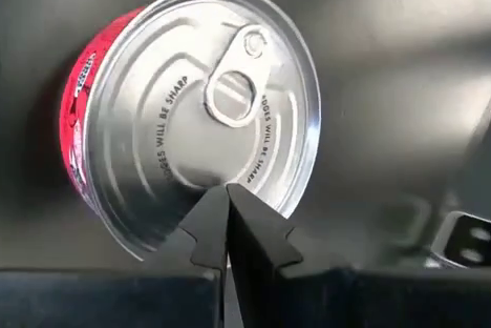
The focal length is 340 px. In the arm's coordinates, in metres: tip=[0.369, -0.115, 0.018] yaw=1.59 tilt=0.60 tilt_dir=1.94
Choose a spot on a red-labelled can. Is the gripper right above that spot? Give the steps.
Red-labelled can: pixel (190, 122)
Going straight down, the gripper lands at: (182, 180)
Gap right in the image ≈ -0.012 m (as if seen from straight overhead; perspective puts the point's pixel right of the landing spot)
Gap up in the image ≈ 0.026 m
Image right, in the arm's axes = (cos(yaw), sin(yaw)) = (cos(1.59), sin(1.59)) = (-0.019, 1.000)
Image up, in the arm's axes = (-sin(yaw), cos(yaw)) = (-1.000, -0.019)
Move = gap right × image right + gap up × image up = -0.012 × (-0.019, 1.000) + 0.026 × (-1.000, -0.019) = (-0.026, -0.012) m
New position = tip + move = (0.369, -0.115) + (-0.026, -0.012) = (0.343, -0.127) m
Distance to move = √((-0.026)² + (-0.012)²) = 0.029 m
Lined up (within 0.02 m)? 0.029 ≥ 0.02, so no
